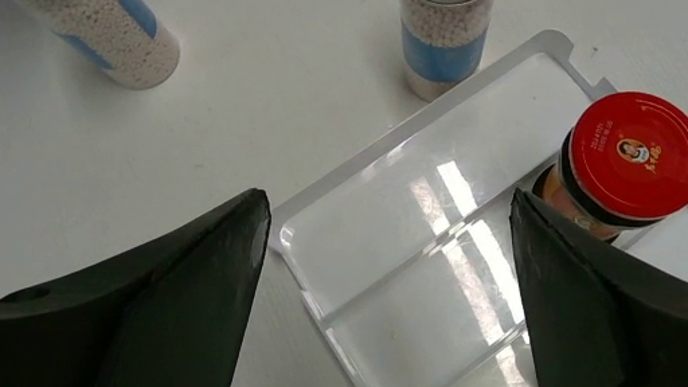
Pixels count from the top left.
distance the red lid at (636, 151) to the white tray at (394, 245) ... 18.6 cm
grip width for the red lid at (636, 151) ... 6.5 cm
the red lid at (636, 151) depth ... 25.8 cm
